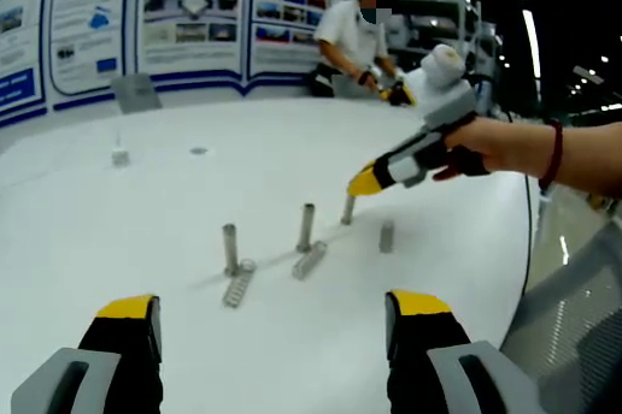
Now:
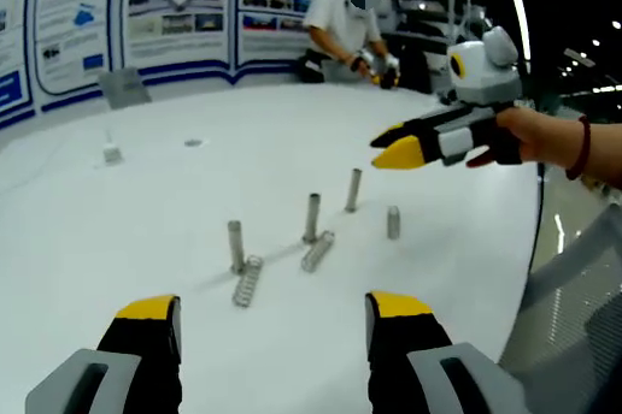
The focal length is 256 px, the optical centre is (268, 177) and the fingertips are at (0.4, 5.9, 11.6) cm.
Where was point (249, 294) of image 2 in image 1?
[240, 296]
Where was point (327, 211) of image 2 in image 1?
[321, 221]
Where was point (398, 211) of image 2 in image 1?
[393, 225]
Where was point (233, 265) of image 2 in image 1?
[227, 267]
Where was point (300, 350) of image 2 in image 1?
[286, 353]
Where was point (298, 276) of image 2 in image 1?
[289, 282]
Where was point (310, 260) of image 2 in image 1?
[301, 268]
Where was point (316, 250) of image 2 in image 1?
[308, 259]
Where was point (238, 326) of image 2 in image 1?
[226, 327]
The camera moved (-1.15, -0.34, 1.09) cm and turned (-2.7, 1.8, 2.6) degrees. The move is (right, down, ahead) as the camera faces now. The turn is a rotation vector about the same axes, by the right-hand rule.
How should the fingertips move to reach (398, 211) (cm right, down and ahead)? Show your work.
Same point in image 1: (393, 225)
Lens distortion: large, but it has little effect on this depth
With the camera's turn undone = (393, 225) rotated by (2.7, -1.8, -2.6) degrees = (384, 207)
Shift in x = 384 - 398 = -14 px
Pixels from centre = 384 - 268 = 116 px
Depth = (focal length * move right - pixels from centre * move ahead) / shift = (256 * (-1.15) - 116 * 1.09) / (-14) = (-294.4 - 126.44) / (-14) = -420.84 / (-14) = 30.1 cm
Right of the camera ~ 17.0 cm
Down from the camera ~ 4.4 cm
From the fingertips = (right, down, depth) - fingertips = (17.0, 4.4, 30.1) - (0.4, 5.9, 11.6) = (16.6, -1.5, 18.5) cm
Between the fingers? no
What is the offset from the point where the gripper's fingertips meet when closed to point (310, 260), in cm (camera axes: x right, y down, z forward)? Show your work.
Same point in image 1: (301, 268)
Lens distortion: small
With the camera's turn undone = (301, 268) rotated by (2.7, -1.8, -2.6) degrees = (296, 253)
Shift in x = 296 - 310 = -14 px
Pixels from centre = 296 - 268 = 28 px
Depth = (focal length * move right - pixels from centre * move ahead) / shift = (256 * (-1.15) - 28 * 1.09) / (-14) = (-294.4 - 30.52) / (-14) = -324.92 / (-14) = 23.2 cm
Right of the camera ~ 4.0 cm
Down from the camera ~ 7.9 cm
From the fingertips = (right, down, depth) - fingertips = (4.0, 7.9, 23.2) - (0.4, 5.9, 11.6) = (3.6, 2.0, 11.6) cm
Between the fingers? no
